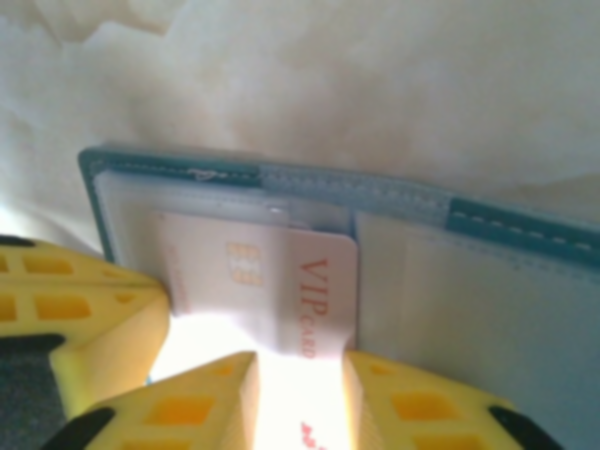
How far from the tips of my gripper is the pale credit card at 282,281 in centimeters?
2.3 cm.
